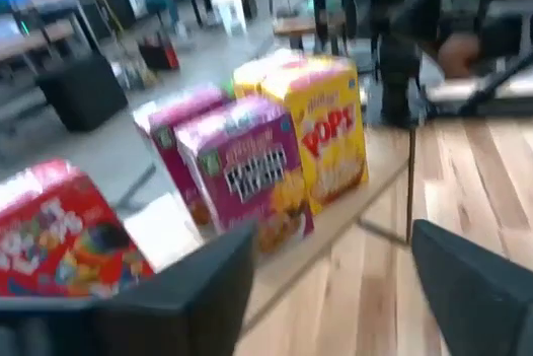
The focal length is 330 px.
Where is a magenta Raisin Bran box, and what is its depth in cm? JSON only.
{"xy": [238, 143], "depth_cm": 21.3}
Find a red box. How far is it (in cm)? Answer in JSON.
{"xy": [60, 250], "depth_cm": 20.3}
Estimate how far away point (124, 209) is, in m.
1.99
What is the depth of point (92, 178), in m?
2.36
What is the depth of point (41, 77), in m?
2.70
